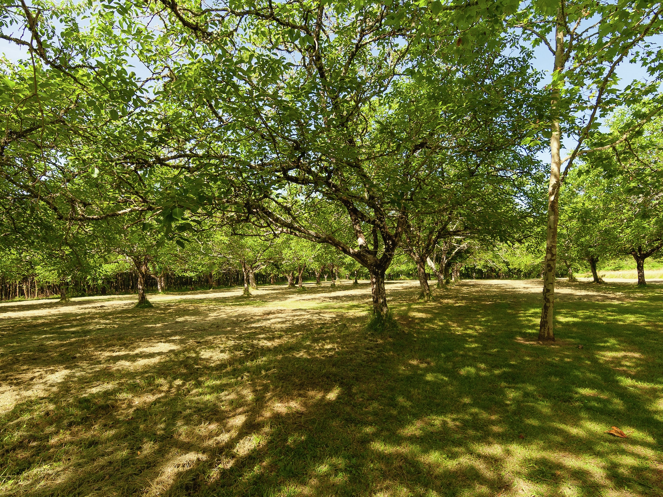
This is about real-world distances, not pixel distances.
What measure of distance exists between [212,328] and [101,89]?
10830 mm

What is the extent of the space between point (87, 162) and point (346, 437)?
31.9ft

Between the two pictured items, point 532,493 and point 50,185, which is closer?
point 532,493

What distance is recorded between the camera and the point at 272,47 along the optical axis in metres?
7.72

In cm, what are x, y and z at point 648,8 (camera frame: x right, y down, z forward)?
(681, -518, 625)

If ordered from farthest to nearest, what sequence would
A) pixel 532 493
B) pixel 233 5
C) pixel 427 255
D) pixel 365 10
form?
pixel 427 255, pixel 365 10, pixel 233 5, pixel 532 493

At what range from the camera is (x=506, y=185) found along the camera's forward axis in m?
13.7

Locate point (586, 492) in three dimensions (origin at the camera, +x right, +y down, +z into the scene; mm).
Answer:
(3245, 3121, 3669)

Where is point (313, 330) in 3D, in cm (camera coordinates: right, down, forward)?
(-84, 373, 1256)

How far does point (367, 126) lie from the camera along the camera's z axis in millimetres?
10267

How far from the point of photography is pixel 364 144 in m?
10.1

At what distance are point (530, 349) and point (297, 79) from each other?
11.1 meters

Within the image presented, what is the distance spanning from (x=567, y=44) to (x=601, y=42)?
4303mm

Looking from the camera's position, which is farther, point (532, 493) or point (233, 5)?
point (233, 5)

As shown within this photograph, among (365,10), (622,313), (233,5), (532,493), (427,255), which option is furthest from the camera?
(427,255)

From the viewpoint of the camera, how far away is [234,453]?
4344 mm

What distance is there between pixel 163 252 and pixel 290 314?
15.5 metres

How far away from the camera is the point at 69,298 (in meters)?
36.4

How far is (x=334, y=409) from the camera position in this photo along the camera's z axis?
570cm

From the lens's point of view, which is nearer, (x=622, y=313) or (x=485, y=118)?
(x=485, y=118)

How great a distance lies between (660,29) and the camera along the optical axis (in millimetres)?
6750

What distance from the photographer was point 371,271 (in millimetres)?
11713

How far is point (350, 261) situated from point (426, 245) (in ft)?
55.1
